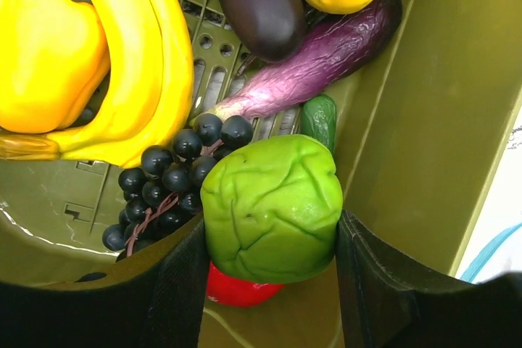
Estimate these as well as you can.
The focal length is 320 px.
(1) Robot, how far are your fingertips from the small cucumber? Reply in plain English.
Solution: The small cucumber is 11.1 centimeters away.
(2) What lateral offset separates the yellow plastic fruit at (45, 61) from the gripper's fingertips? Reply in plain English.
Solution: Probably 11.7 centimeters to the left.
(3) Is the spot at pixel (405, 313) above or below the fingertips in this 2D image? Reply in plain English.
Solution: In the 2D image, the spot at pixel (405, 313) is below the fingertips.
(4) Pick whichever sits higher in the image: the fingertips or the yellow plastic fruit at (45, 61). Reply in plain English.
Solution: The yellow plastic fruit at (45, 61) is higher in the image.
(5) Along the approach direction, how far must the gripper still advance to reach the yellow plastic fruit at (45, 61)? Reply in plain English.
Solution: About 6.6 centimeters.
